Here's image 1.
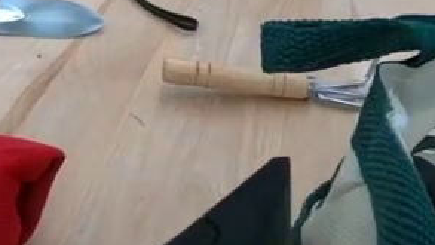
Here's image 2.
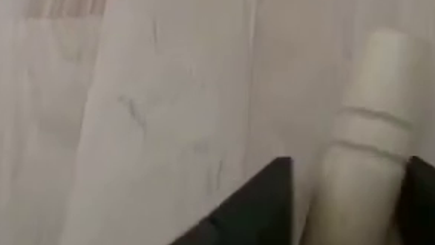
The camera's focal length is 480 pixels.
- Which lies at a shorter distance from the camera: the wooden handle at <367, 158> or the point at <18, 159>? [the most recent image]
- That's the wooden handle at <367, 158>.
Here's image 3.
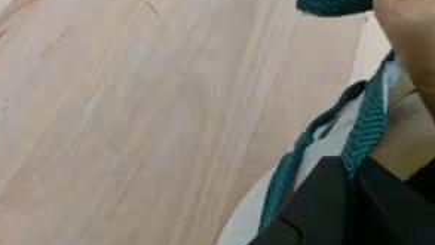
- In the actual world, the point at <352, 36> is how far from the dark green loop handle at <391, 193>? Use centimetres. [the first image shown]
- approx 4.6 cm
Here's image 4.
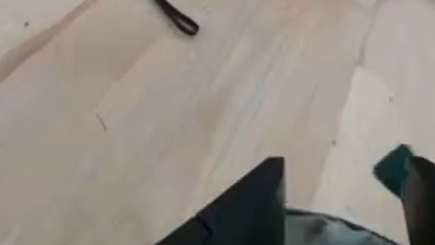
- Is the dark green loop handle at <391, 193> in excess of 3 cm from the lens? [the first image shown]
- yes
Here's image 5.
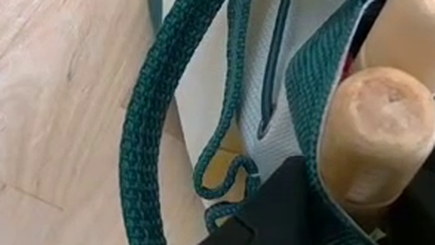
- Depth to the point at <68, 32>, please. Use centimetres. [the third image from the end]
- The camera is 27.6 cm from the point at <68, 32>.
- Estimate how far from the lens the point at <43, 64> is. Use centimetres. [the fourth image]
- Depth: 29.3 cm.
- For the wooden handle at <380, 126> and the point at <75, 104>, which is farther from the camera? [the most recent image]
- The point at <75, 104>, by depth.
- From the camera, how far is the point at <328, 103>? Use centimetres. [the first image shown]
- 32.2 cm from the camera.
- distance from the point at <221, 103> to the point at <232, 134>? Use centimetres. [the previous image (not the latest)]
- Looks like 2.4 cm.
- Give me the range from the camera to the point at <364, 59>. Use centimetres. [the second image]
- Its depth is about 10.5 cm.
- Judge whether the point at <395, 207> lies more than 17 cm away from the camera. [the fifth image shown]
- no
